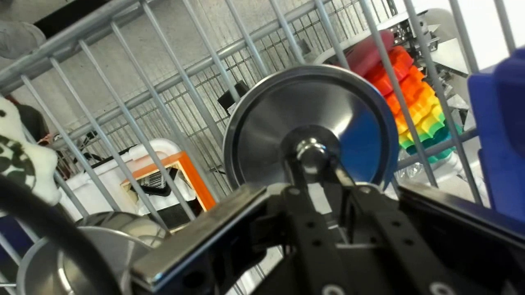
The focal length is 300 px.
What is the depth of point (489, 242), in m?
0.098
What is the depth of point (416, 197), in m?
0.119
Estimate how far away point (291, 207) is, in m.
0.114
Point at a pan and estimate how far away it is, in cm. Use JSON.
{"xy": [44, 262], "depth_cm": 18.4}
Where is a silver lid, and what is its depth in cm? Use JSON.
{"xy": [270, 119], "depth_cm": 18.0}
